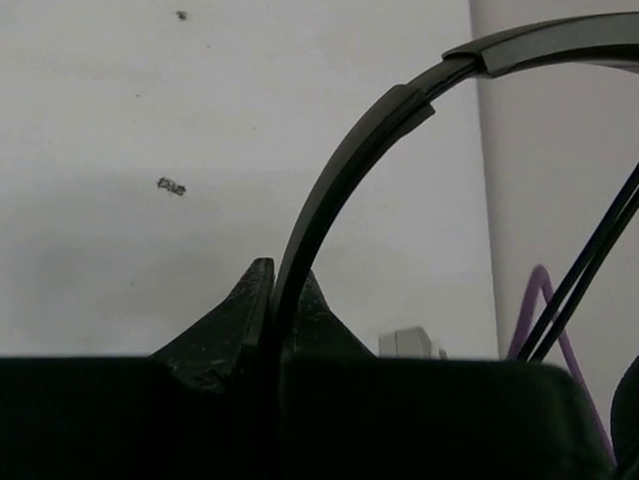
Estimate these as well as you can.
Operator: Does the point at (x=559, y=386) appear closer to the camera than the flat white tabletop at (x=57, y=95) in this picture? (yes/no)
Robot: yes
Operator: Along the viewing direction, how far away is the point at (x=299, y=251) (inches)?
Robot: Roughly 3.8 in from the viewpoint.
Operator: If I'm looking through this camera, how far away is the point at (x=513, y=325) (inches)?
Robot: Maybe 33.5 in.
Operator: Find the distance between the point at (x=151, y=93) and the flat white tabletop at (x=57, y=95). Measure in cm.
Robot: Somewhere around 8.3 cm.
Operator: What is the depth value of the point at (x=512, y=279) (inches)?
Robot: The camera is 33.2 in from the point at (x=512, y=279).
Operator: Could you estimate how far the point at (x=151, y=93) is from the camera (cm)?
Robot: Looks like 46.1 cm.
